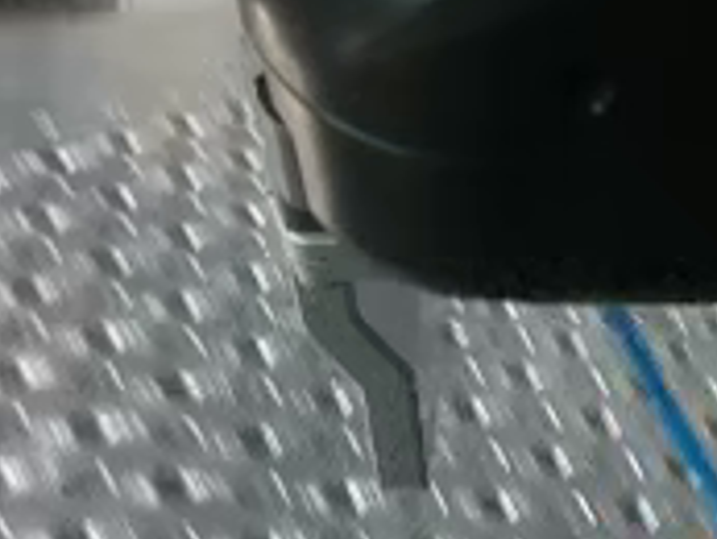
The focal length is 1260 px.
<question>620 mm: is point (225, 176) farther than that from the camera?</question>
<answer>no</answer>
<question>Report the depth value at point (238, 288). In millimetres, please.</question>
<answer>278 mm, roughly.</answer>
<question>From this vantage point, how far off is point (565, 441)? In millimetres, please.</question>
<answer>The depth is 249 mm.</answer>
<question>Work out how far point (205, 387) is from the camera's viewpoint. In millimetres, please.</question>
<answer>246 mm from the camera.</answer>
<question>How far away from the viewer does point (93, 230) sit? In millimetres, please.</question>
<answer>Point (93, 230) sits about 290 mm away.</answer>
<question>please estimate depth for point (586, 474)
In millimetres, please.</question>
<answer>Point (586, 474) sits about 241 mm away.</answer>
<question>Judging from the image, how far is point (586, 474) from point (225, 176)? In millimetres, please.</question>
<answer>My estimate is 128 mm.</answer>
<question>At what distance from the camera does point (590, 495) appear? In millimetres, please.</question>
<answer>235 mm, roughly.</answer>
